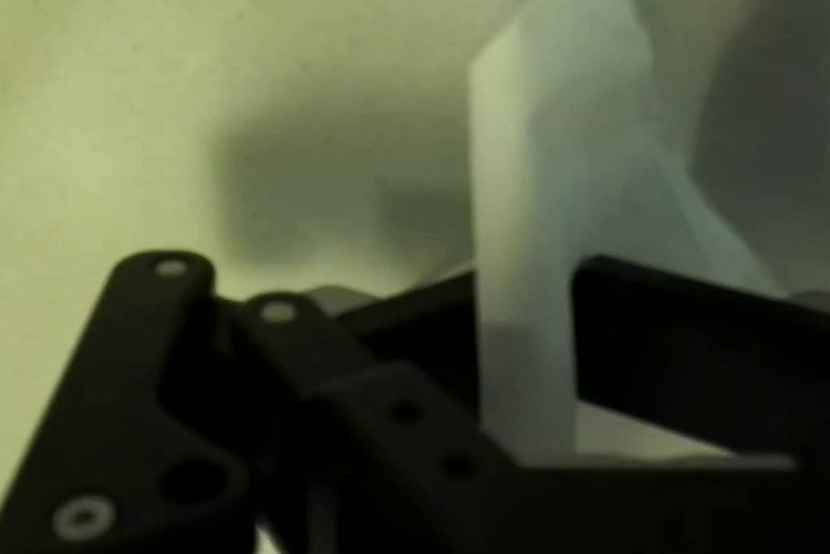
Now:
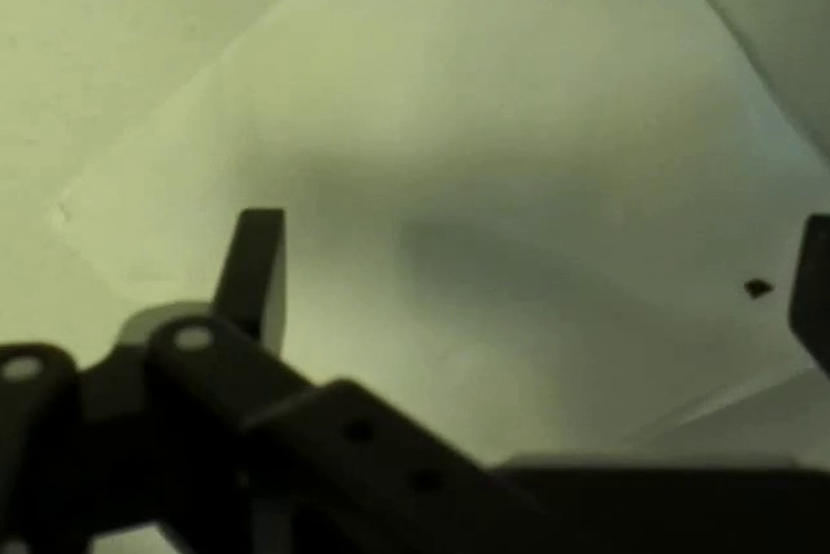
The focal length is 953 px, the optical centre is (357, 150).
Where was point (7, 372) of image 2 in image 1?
on the gripper
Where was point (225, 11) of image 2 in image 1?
hidden
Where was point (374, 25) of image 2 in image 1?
hidden
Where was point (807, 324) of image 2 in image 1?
on the gripper
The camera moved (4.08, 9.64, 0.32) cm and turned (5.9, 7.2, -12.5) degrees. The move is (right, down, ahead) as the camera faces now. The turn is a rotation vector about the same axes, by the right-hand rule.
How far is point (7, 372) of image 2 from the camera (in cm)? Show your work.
Same point in image 1: it moves with the camera, so can't triangulate
Depth by eye ≈ 10.6 cm
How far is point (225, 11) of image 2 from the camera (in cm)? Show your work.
Same point in image 1: hidden, so can't triangulate
Depth by eye ≈ 17.4 cm
